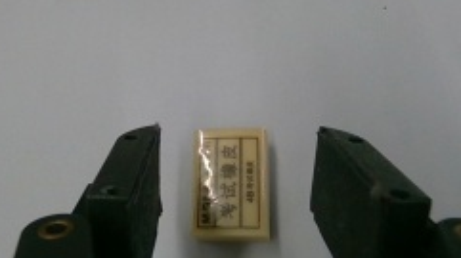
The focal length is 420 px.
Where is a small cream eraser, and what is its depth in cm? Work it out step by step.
Location: (232, 184)
Endpoints: (231, 129), (231, 239)
Apparent size = 239 − 129 = 110 px
Real size ≈ 3.3 cm
Distance from the camera = focal length × real size / apparent size = 420 × 3.3 / 110 = 12.6 cm
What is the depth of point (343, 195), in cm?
8.4
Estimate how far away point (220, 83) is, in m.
0.15
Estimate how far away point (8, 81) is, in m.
0.17
